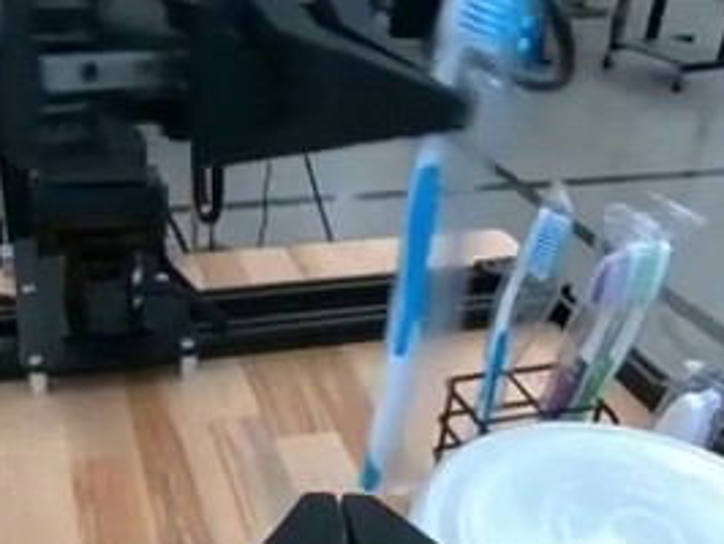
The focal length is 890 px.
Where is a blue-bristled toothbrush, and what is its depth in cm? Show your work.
Pixel: (532, 278)
Endpoints: (479, 390), (568, 212)
Size in pixels = sqrt((568 - 479)^2 + (390 - 212)^2) = 199 px
True size: about 10.0 cm
Distance = focal length * true size / size in pixels = 890 * 10.0 / 199 = 44.7 cm
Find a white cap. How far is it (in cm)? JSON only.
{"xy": [640, 539], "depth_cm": 19.9}
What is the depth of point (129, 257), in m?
0.614
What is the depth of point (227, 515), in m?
0.519
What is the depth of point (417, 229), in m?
0.266
